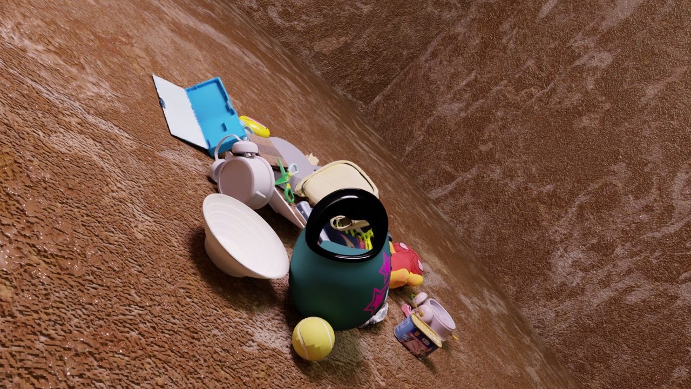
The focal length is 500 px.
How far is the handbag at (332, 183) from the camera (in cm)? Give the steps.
Edge pixels: (310, 173), (368, 226)
Real span: about 19.3 cm
Span in pixels = sqrt((368 - 310)^2 + (226 - 173)^2) = 79 px
Distance = focal length * real span / span in pixels = 500 * 19.3 / 79 = 122.2 cm
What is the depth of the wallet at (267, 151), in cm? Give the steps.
Edge pixels: (249, 133), (277, 170)
Real span: about 11.0 cm
Span in pixels = sqrt((277 - 249)^2 + (170 - 133)^2) = 46 px
Distance = focal length * real span / span in pixels = 500 * 11.0 / 46 = 119.6 cm
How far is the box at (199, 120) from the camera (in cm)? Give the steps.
Edge pixels: (153, 75), (246, 136)
Real span: about 24.8 cm
Span in pixels = sqrt((246 - 153)^2 + (136 - 75)^2) = 111 px
Distance = focal length * real span / span in pixels = 500 * 24.8 / 111 = 111.7 cm
